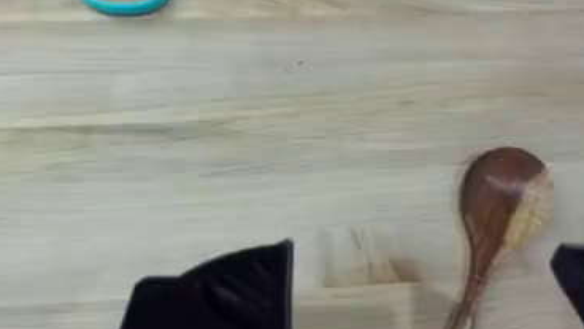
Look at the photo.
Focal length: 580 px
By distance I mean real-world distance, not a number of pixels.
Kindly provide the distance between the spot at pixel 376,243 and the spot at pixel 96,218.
That's roughly 8.4 inches.
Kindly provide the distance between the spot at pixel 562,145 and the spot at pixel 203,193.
That's roughly 11.5 inches.
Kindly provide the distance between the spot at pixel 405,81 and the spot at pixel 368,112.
That's roughly 1.6 inches.
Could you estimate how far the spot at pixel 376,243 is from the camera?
I'd say 17.2 inches.
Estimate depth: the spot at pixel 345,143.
Maybe 18.2 inches.
